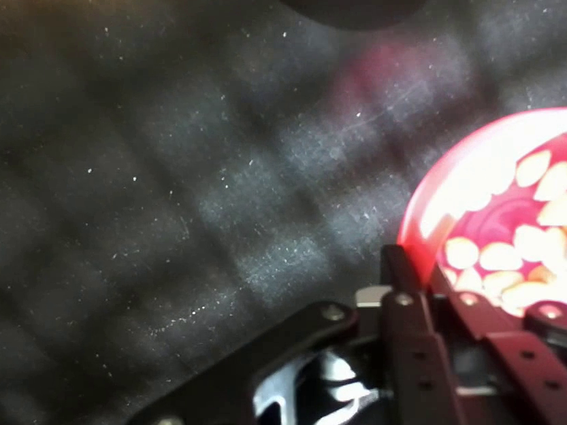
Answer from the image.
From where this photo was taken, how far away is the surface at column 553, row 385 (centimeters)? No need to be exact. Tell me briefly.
Roughly 8 cm.
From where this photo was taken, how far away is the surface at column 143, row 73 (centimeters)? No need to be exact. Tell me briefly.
Roughly 22 cm.
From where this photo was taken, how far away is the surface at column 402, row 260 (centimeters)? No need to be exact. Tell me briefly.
Roughly 15 cm.
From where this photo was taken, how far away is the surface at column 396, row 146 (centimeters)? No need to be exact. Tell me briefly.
Roughly 24 cm.
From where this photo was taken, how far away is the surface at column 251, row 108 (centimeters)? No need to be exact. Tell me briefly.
Roughly 23 cm.
